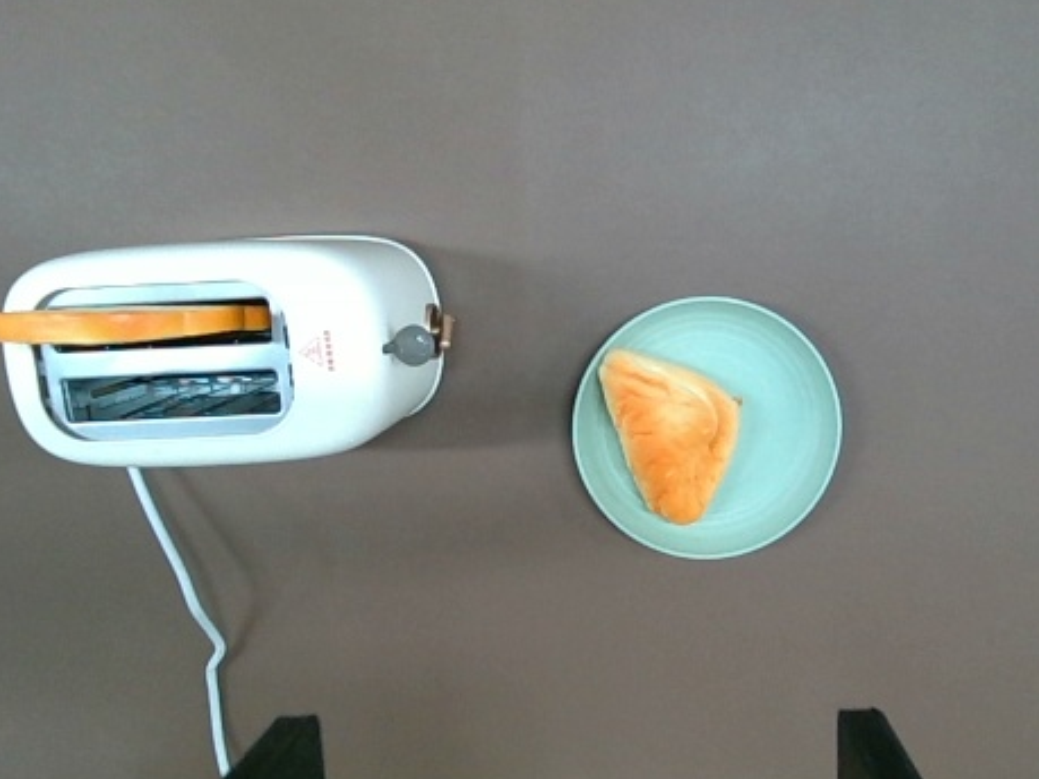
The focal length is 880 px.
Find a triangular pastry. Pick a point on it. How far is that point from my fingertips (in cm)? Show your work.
Where the fingertips would meet: at (588, 705), depth ≈ 15.5 cm
Triangular pastry: at (675, 420), depth ≈ 61.9 cm
Forward = object depth − fingertip depth = 61.9 − 15.5 = 46.4 cm
Right of the fingertips ≈ 3.2 cm
Down from the fingertips ≈ -4.3 cm
Total distance = √(forward² + right² + down²) = √(46.4² + 3.2² + (-4.3)²) = 46.7 cm
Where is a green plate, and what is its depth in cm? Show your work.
Location: (748, 347)
Edge pixels: (573, 427), (840, 427)
Span in pixels = 840 − 573 = 267 px
True span ≈ 19.8 cm
Distance = focal length × true span ÷ span in pixels = 880 × 19.8 ÷ 267 = 65.3 cm
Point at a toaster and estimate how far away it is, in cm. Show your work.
Location: (259, 347)
Edge pixels: (214, 243), (231, 462)
Span in pixels = √((231 − 214)² + (462 − 243)²) = 220 px
True span ≈ 12.8 cm
Distance = focal length × true span ÷ span in pixels = 880 × 12.8 ÷ 220 = 51.2 cm
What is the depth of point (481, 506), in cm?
68.2
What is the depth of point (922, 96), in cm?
62.3
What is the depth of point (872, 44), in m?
0.617
